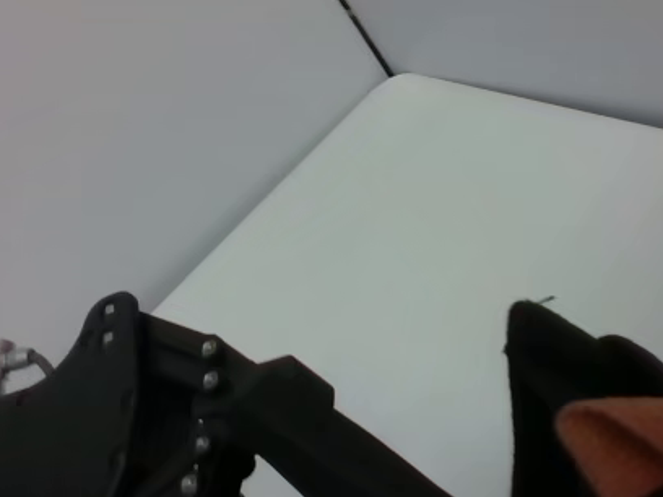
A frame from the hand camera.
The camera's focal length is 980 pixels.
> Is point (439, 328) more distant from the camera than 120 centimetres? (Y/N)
N
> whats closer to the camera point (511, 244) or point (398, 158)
point (511, 244)
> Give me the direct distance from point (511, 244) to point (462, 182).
8.9 centimetres
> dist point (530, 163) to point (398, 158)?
12.8 centimetres
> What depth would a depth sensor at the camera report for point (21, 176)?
72.1 centimetres
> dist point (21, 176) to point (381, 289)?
27.6 centimetres
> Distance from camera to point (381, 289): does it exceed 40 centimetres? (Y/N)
Y
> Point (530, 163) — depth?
63.6 centimetres
